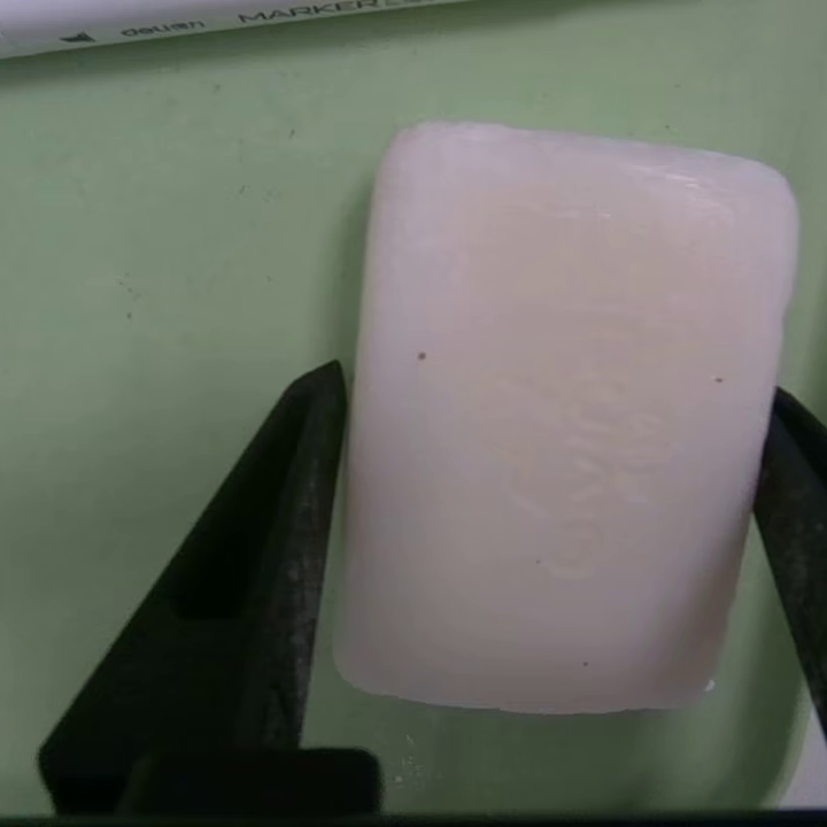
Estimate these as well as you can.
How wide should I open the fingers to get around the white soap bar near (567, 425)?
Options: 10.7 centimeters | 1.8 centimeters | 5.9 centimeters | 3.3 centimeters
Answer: 5.9 centimeters
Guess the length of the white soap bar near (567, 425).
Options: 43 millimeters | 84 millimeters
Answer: 84 millimeters
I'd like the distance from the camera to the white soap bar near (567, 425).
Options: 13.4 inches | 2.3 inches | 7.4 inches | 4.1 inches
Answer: 4.1 inches
